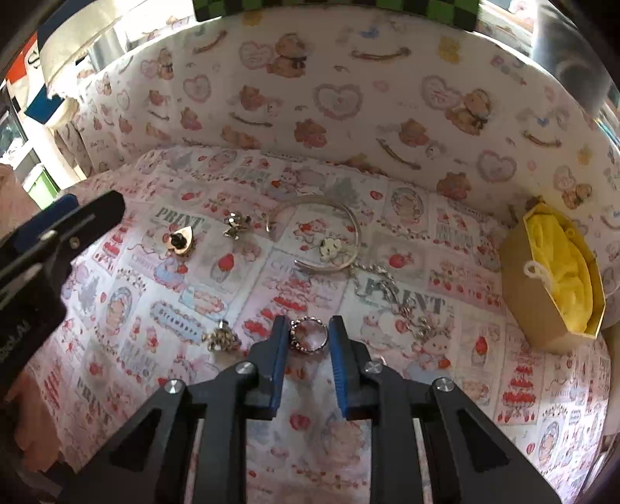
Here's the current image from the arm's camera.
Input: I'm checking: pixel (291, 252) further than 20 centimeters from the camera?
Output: no
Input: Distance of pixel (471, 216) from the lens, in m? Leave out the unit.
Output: 0.17
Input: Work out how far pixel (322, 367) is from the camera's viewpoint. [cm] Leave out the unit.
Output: 12
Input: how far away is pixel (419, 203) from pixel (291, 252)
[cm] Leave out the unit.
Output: 11
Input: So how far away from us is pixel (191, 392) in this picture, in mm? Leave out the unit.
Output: 64
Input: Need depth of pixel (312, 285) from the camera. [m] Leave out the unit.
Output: 0.14
